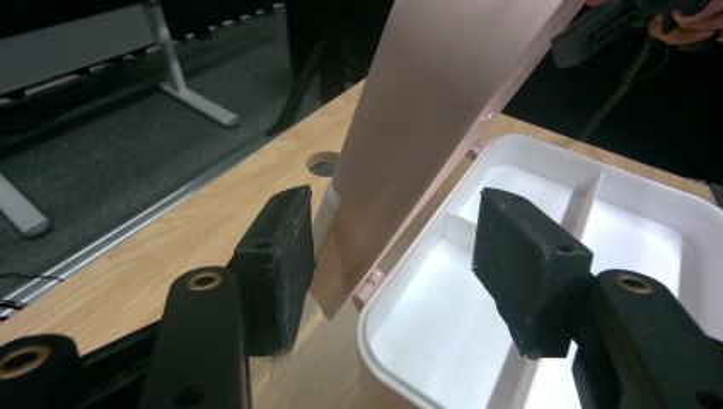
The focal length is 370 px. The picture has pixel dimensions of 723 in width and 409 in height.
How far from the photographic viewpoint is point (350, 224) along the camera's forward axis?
108 mm

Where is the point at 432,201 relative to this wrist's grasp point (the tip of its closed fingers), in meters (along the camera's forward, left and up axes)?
(0.301, -0.069, 0.011)

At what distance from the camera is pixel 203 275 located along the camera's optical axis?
7.0 centimetres

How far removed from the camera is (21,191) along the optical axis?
1250 millimetres

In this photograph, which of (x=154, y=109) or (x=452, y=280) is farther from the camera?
(x=154, y=109)

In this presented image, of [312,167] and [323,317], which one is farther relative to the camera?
[312,167]

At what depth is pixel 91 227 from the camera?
1.151 meters

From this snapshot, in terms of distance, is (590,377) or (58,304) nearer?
(590,377)

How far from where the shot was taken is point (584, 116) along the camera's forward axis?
58.5cm

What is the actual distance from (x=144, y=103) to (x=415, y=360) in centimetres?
187.9

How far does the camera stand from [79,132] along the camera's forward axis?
149.7 centimetres

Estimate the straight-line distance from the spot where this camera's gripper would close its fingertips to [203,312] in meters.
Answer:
0.064

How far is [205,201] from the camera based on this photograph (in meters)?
0.404

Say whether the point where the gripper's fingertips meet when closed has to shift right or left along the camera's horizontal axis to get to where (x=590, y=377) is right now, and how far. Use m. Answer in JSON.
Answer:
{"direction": "right", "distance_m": 0.031}

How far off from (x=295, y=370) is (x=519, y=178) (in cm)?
22.8

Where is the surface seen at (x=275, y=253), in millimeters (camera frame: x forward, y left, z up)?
(72, 17, -9)

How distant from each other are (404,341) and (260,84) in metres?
1.854

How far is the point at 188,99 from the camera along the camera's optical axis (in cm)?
163.4

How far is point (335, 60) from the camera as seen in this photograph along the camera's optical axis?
5.009ft

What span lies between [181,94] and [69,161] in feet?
1.717

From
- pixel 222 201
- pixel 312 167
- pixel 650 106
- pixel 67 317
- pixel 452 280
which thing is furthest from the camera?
pixel 650 106

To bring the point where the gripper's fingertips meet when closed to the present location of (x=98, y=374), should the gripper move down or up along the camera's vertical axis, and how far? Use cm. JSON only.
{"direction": "down", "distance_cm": 2.0}

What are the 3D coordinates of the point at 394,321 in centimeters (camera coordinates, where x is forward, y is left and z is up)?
(20.1, -1.8, -6.3)

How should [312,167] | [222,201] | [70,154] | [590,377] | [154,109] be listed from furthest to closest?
[154,109] → [70,154] → [312,167] → [222,201] → [590,377]

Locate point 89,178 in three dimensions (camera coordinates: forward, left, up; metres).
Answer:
(1.308, 0.970, 0.096)

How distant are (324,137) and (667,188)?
14.43 inches

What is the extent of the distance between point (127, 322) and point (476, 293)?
0.914ft
